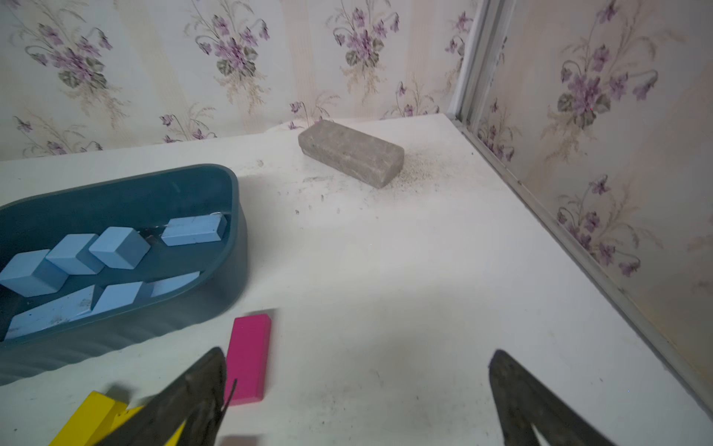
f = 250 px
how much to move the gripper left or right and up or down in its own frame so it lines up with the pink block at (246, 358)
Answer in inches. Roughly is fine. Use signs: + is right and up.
-4, -4
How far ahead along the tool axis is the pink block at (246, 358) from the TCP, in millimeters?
70
